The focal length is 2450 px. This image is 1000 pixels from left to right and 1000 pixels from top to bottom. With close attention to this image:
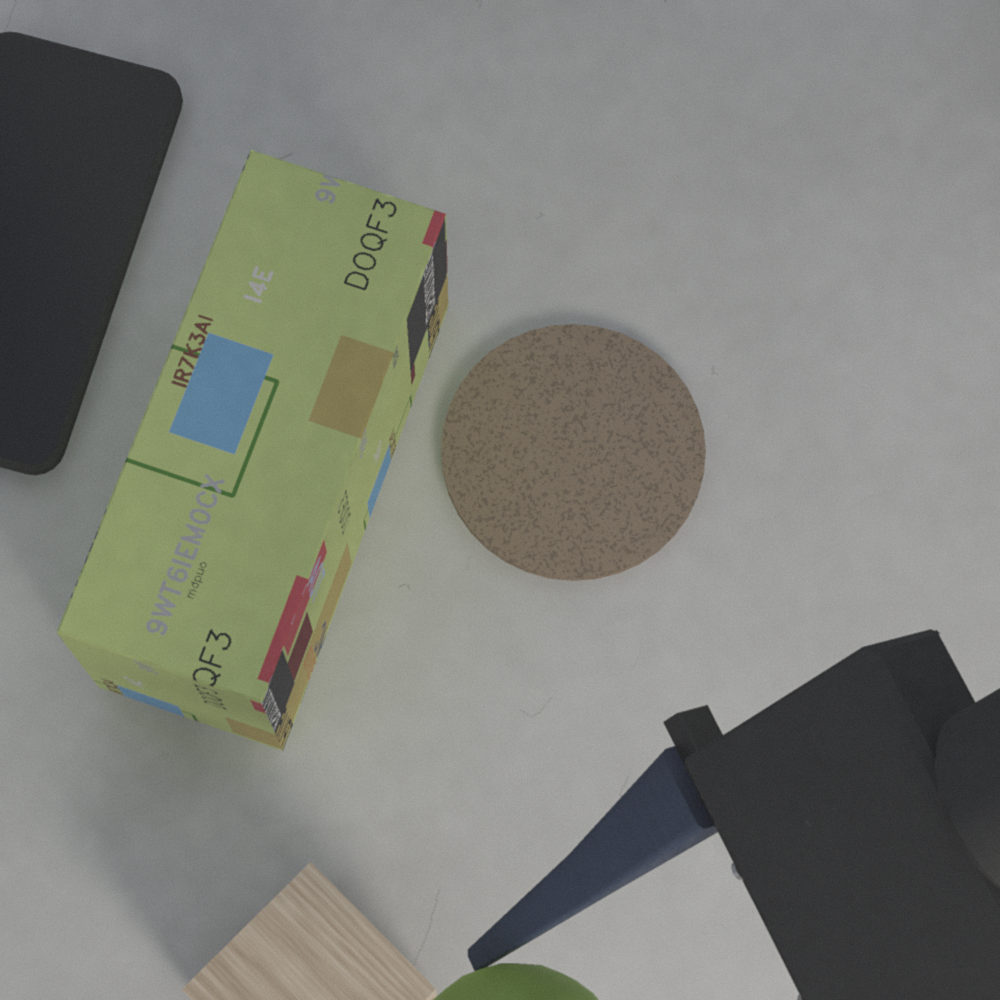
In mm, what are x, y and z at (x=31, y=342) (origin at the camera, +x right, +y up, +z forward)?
(-160, 54, 836)

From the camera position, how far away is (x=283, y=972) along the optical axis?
736 mm

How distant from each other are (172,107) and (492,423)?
0.526ft

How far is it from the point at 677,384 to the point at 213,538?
18.6 cm

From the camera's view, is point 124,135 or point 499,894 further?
point 124,135

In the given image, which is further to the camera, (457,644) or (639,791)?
(457,644)

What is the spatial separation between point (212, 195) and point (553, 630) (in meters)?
0.196

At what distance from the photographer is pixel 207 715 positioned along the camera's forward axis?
788 mm

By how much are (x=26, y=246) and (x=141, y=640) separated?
18.3 cm

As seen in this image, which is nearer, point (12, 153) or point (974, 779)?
point (974, 779)

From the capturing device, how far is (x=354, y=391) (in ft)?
2.457

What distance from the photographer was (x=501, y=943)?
0.642 metres

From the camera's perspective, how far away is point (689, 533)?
2.721ft

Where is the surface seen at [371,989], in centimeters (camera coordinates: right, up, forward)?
(-3.9, -14.7, 73.5)

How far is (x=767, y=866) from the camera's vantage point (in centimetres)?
57.0

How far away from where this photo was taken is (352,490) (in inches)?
30.08

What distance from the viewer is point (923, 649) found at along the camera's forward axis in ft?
1.839
